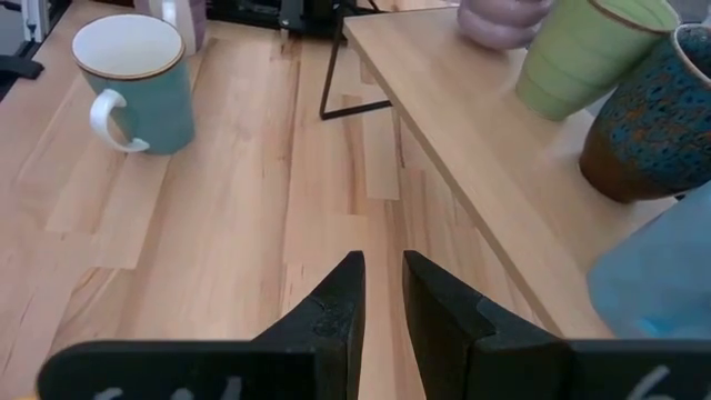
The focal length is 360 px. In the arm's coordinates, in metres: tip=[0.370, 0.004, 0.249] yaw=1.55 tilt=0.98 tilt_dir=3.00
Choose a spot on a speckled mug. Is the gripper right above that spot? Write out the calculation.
Speckled mug: at (646, 159)
Spot straight below the gripper: (310, 386)
Gap right in the picture: about 0.211 m
Gap up in the picture: about 0.122 m
Picture right, in the arm's axes = (cos(yaw), sin(yaw)) = (cos(1.55), sin(1.55)) = (0.021, 1.000)
Picture up, in the arm's axes = (-sin(yaw), cos(yaw)) = (-1.000, 0.021)
Move = gap right * picture right + gap up * picture up = 0.211 * (0.021, 1.000) + 0.122 * (-1.000, 0.021) = (-0.118, 0.214) m
Goal = tip + move = (0.370, 0.004) + (-0.118, 0.214) = (0.252, 0.218) m
Distance to move = sqrt((-0.118)^2 + 0.214^2) = 0.244 m
Lined up (within 0.02 m)? 0.244 >= 0.02, so no
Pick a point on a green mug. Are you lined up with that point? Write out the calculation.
Green mug: at (127, 46)
Spot straight below the gripper: (310, 386)
Gap right in the picture: about -0.202 m
Gap up in the picture: about 0.263 m
Picture right, in the arm's axes = (cos(yaw), sin(yaw)) = (cos(1.55), sin(1.55)) = (0.021, 1.000)
Picture up, in the arm's axes = (-sin(yaw), cos(yaw)) = (-1.000, 0.021)
Move = gap right * picture right + gap up * picture up = -0.202 * (0.021, 1.000) + 0.263 * (-1.000, 0.021) = (-0.267, -0.196) m
Goal = tip + move = (0.370, 0.004) + (-0.267, -0.196) = (0.103, -0.192) m
Distance to move = sqrt((-0.267)^2 + (-0.196)^2) = 0.331 m
Lined up (within 0.02 m)? 0.331 >= 0.02, so no
